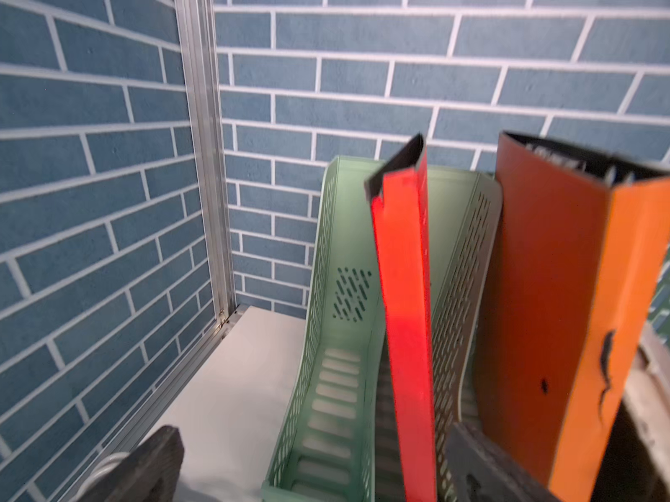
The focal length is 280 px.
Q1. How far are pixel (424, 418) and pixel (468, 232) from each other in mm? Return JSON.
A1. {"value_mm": 231}

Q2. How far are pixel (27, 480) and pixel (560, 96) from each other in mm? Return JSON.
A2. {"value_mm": 686}

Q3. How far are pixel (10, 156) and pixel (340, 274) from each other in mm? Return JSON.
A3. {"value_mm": 351}

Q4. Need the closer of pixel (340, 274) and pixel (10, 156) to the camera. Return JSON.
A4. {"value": "pixel (10, 156)"}

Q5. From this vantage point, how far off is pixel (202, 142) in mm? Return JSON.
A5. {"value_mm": 425}

